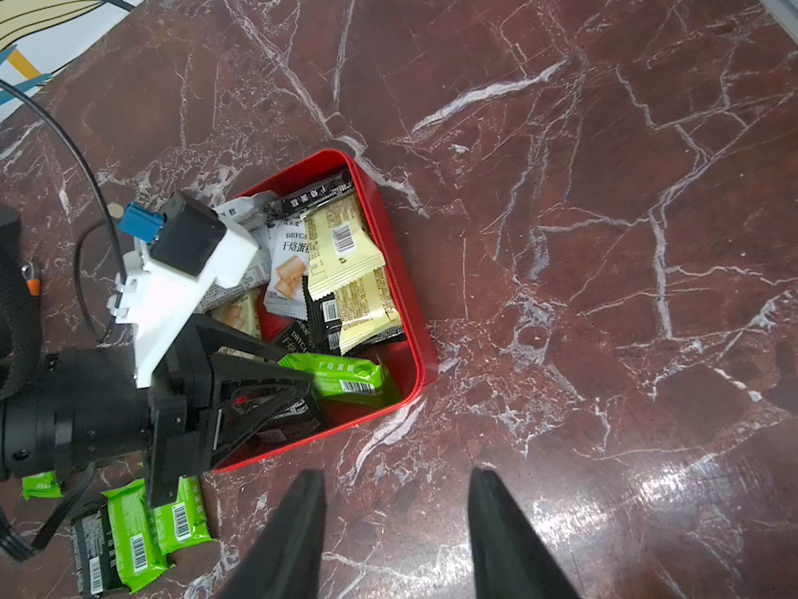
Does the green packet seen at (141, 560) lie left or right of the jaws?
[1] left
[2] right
1

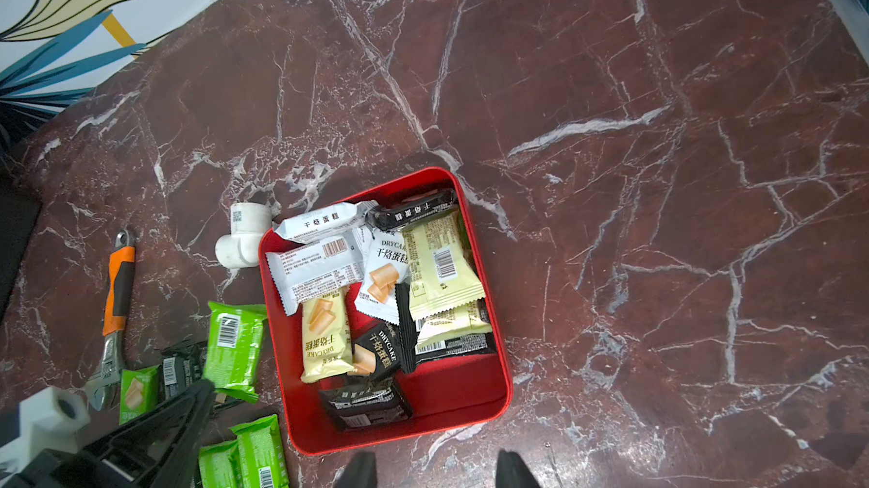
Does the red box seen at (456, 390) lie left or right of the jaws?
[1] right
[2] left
1

